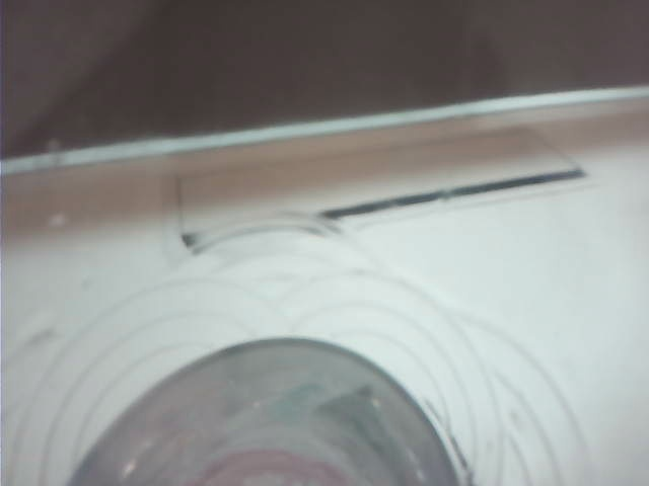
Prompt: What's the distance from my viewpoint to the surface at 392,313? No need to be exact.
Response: about 307 millimeters

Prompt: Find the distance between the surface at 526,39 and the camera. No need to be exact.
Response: about 463 millimeters

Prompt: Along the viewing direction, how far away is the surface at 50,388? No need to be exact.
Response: about 263 millimeters

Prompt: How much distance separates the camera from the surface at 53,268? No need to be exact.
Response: about 337 millimeters

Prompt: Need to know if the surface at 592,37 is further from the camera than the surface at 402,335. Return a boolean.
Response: true

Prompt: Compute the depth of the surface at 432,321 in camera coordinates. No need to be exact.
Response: about 302 millimeters

